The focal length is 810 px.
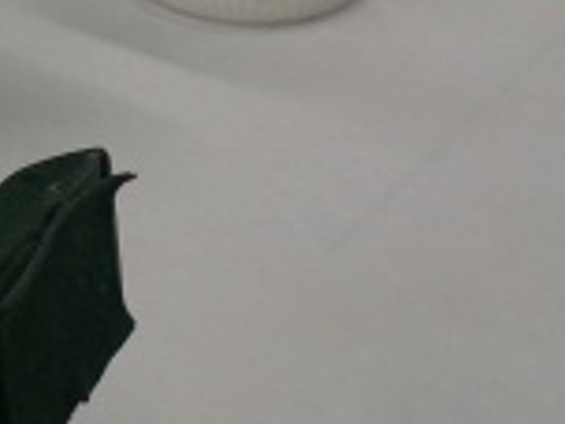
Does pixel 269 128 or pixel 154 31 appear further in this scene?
pixel 154 31

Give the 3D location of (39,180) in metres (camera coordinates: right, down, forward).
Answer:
(-0.026, -0.004, 0.090)

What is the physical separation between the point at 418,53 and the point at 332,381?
202 millimetres

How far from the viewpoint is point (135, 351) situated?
217 millimetres

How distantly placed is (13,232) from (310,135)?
23.3 centimetres

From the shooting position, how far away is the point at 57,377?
83 mm

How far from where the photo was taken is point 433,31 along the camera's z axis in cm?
38.6

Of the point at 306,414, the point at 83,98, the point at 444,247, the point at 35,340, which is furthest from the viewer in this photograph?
the point at 83,98

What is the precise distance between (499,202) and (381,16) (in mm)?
166

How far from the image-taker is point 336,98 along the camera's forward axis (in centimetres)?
33.0

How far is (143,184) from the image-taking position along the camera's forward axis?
0.282 m

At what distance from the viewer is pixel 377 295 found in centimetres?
23.2

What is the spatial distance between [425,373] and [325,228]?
6.8 centimetres

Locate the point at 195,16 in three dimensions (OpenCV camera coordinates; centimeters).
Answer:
(-4.3, -9.8, 40.5)

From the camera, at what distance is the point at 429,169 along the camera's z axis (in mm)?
286

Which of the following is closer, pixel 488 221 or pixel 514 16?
pixel 488 221

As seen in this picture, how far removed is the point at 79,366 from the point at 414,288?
6.20 inches

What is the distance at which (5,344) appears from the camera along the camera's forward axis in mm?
71

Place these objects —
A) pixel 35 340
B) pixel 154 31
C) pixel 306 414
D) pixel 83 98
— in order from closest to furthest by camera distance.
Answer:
pixel 35 340
pixel 306 414
pixel 83 98
pixel 154 31

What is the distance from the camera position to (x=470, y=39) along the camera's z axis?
38.0 cm

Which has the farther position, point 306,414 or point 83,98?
point 83,98

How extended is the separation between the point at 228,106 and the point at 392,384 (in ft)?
0.522

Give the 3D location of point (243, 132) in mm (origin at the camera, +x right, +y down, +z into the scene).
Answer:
(-14, -31, 311)
